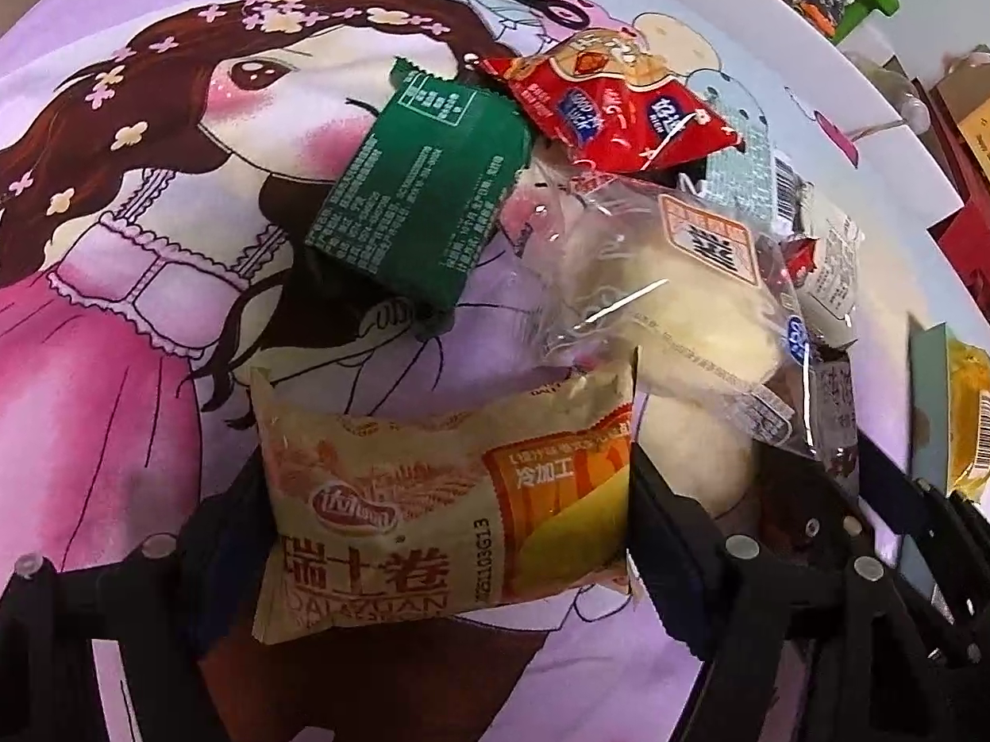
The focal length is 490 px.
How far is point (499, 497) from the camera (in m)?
0.088
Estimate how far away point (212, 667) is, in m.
0.093
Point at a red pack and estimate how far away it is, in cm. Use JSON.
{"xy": [606, 108], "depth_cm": 13.4}
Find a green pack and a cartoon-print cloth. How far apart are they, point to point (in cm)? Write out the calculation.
Green pack: at (425, 194), depth ≈ 12.2 cm
Cartoon-print cloth: at (49, 371), depth ≈ 10.4 cm
Offset across the image ≈ 11.7 cm
Depth offset = 12.2 − 10.4 = 1.8 cm
Total distance = √(offset across the image² + depth offset²) = √(11.7² + 1.8²) = 11.8 cm
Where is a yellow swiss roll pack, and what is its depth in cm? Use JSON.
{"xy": [417, 512], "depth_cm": 8.6}
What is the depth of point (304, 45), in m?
0.156
